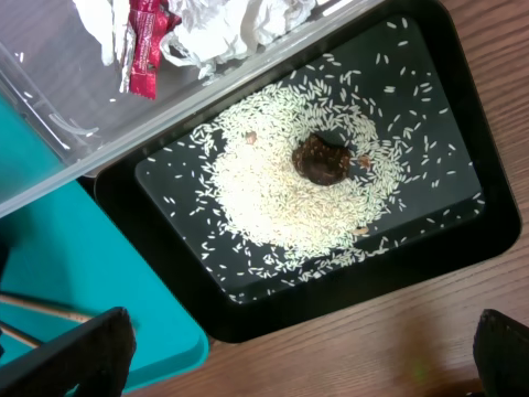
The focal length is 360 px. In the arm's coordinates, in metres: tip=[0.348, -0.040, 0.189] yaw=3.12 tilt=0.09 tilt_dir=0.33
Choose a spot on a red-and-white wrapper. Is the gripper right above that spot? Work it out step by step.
Red-and-white wrapper: pixel (147, 17)
Where the gripper would land: (325, 130)
Offset right in the image ≈ -0.110 m
Offset up in the image ≈ 0.076 m
Image right, in the arm's axes = (cos(yaw), sin(yaw)) = (cos(3.12), sin(3.12)) = (-1.000, 0.022)
Image up, in the arm's axes = (-sin(yaw), cos(yaw)) = (-0.022, -1.000)
Move = offset right × image right + offset up × image up = -0.110 × (-1.000, 0.022) + 0.076 × (-0.022, -1.000) = (0.108, -0.078) m
Target = tip + move = (0.348, -0.040) + (0.108, -0.078) = (0.456, -0.118) m
Length of the move = √(0.108² + (-0.078)²) = 0.133 m
Lined up (within 0.02 m)? 0.133 ≥ 0.02, so no
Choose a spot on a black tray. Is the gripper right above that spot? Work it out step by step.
Black tray: pixel (439, 253)
Where the gripper would land: (325, 130)
Offset right in the image ≈ 0.095 m
Offset up in the image ≈ -0.094 m
Image right, in the arm's axes = (cos(yaw), sin(yaw)) = (cos(3.12), sin(3.12)) = (-1.000, 0.022)
Image up, in the arm's axes = (-sin(yaw), cos(yaw)) = (-0.022, -1.000)
Move = offset right × image right + offset up × image up = 0.095 × (-1.000, 0.022) + (-0.094) × (-0.022, -1.000) = (-0.093, 0.096) m
Target = tip + move = (0.348, -0.040) + (-0.093, 0.096) = (0.255, 0.056) m
Length of the move = √((-0.093)² + 0.096²) = 0.134 m
Lined up (within 0.02 m)? 0.134 ≥ 0.02, so no
